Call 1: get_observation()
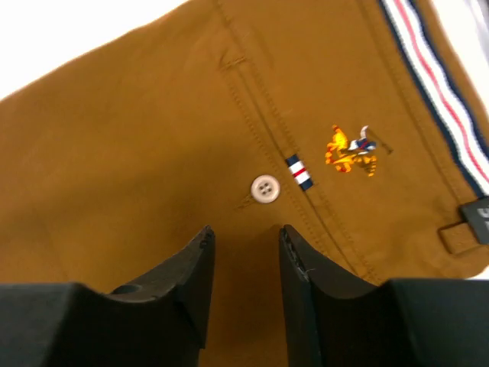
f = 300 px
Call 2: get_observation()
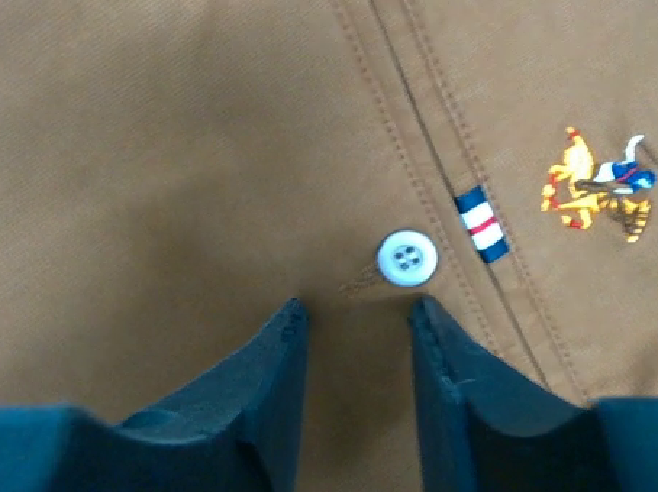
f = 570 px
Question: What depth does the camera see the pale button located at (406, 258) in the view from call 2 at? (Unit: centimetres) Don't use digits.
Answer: Fourteen centimetres

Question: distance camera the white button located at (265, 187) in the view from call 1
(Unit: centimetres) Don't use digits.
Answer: Fifteen centimetres

